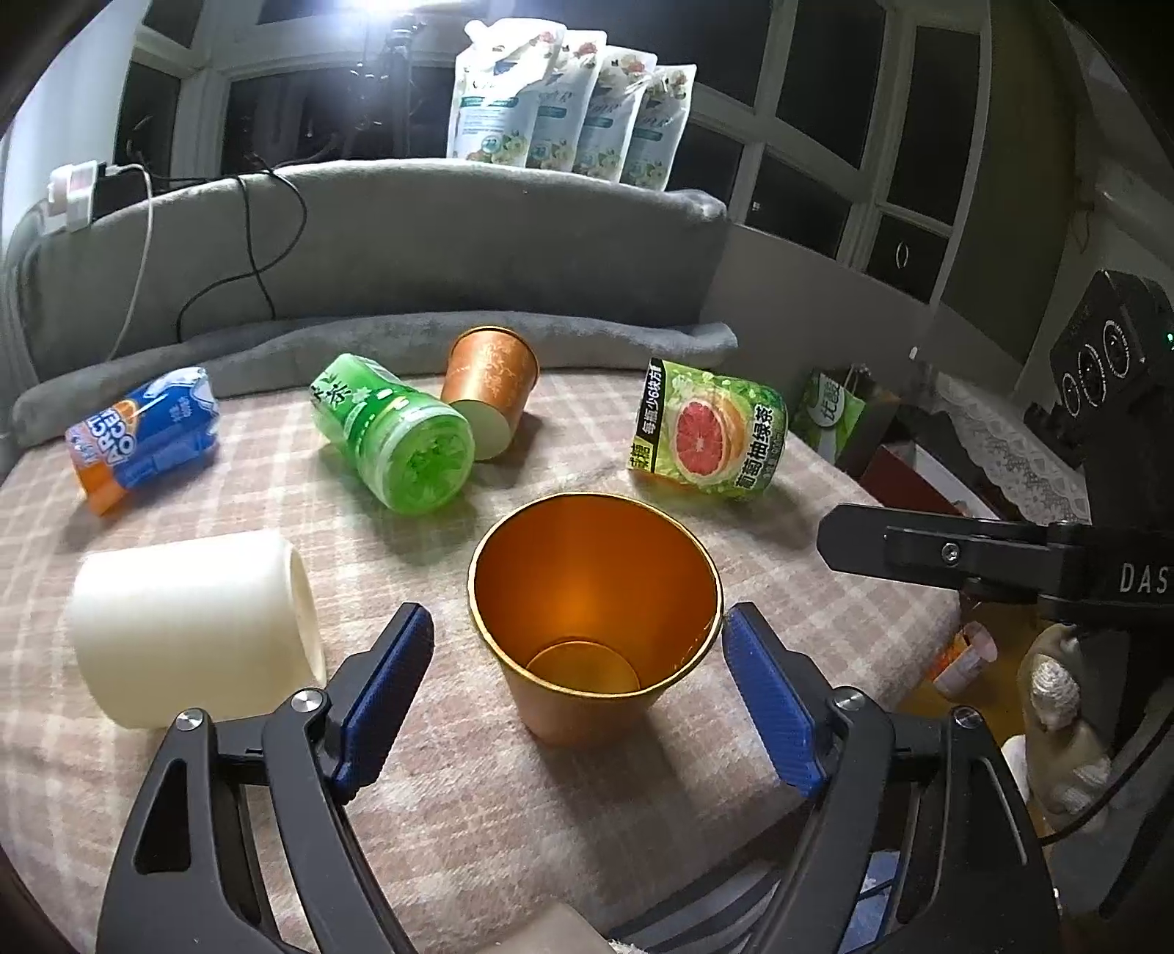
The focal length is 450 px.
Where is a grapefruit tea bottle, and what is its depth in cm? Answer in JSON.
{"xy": [709, 441], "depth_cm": 26.5}
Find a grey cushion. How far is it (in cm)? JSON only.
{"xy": [367, 250], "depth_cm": 33.0}
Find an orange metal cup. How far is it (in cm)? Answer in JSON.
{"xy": [595, 624], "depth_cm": 18.3}
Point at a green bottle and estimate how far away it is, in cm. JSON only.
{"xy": [393, 434], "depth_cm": 20.9}
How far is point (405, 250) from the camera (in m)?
0.345
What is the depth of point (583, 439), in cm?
34.4
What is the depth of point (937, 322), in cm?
71.9
